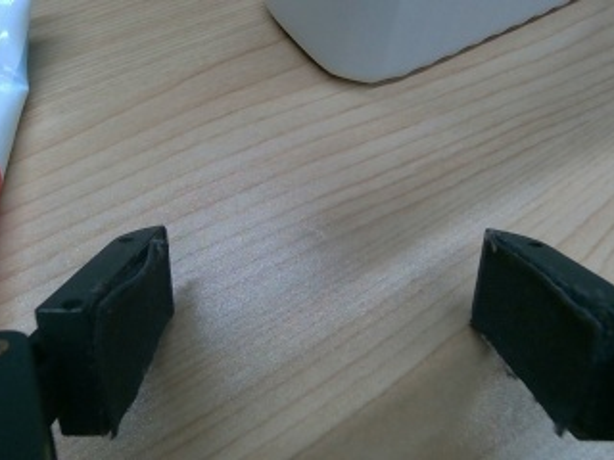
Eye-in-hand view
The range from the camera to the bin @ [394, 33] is 12.2 centimetres.
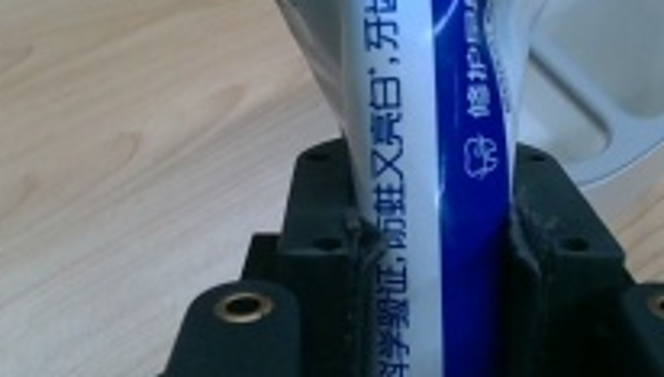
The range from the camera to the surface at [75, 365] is 23.8 centimetres.
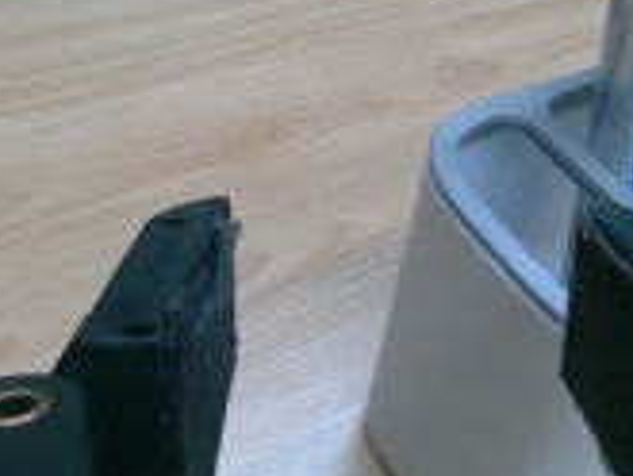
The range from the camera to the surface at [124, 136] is 33.9 centimetres.
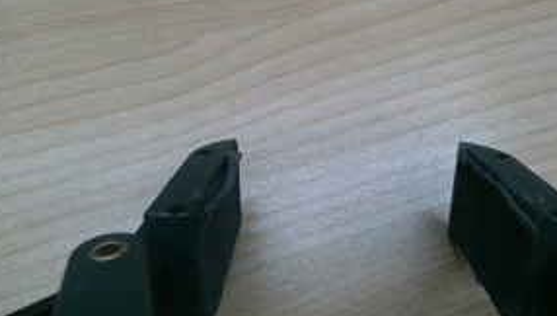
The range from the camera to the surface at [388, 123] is 12.2 centimetres.
